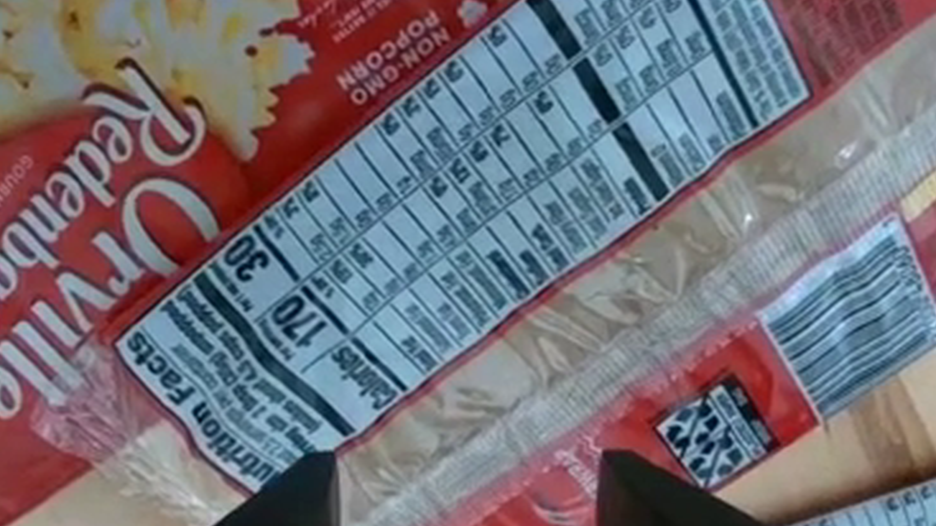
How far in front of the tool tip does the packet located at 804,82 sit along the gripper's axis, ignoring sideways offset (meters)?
0.033 m.

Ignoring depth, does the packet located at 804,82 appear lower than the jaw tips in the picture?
No.

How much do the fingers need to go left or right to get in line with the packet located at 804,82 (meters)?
0.050 m right.

